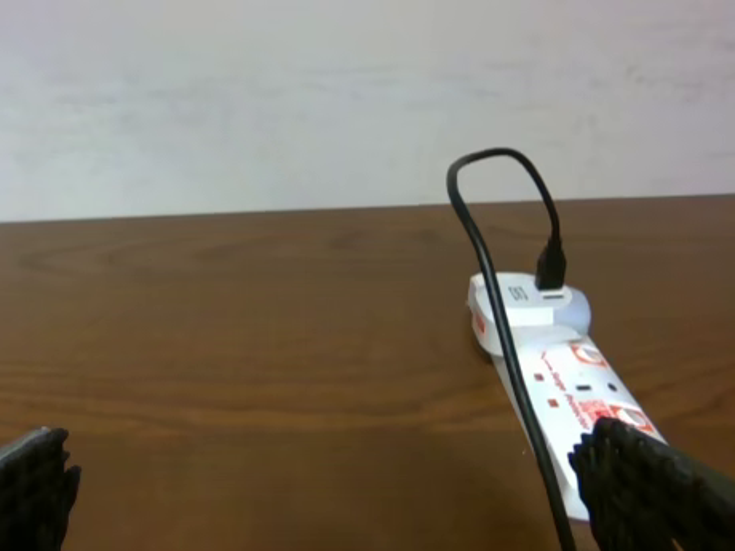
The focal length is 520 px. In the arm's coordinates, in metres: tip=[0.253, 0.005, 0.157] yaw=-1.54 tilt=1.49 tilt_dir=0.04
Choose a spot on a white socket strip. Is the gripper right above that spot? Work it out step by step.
White socket strip: pixel (545, 355)
Going straight down, the gripper lands: below the image
Offset right in the image ≈ 0.137 m
Offset up in the image ≈ 0.197 m
Image right, in the arm's axes = (cos(yaw), sin(yaw)) = (cos(-1.54), sin(-1.54)) = (0.031, -1.000)
Image up, in the arm's axes = (-sin(yaw), cos(yaw)) = (1.000, 0.031)
Move = offset right × image right + offset up × image up = 0.137 × (0.031, -1.000) + 0.197 × (1.000, 0.031) = (0.201, -0.131) m
New position = tip + move = (0.253, 0.005) + (0.201, -0.131) = (0.454, -0.126) m
Length of the move = √(0.201² + (-0.131)²) = 0.240 m
Lined up (within 0.02 m)? 0.240 ≥ 0.02, so no
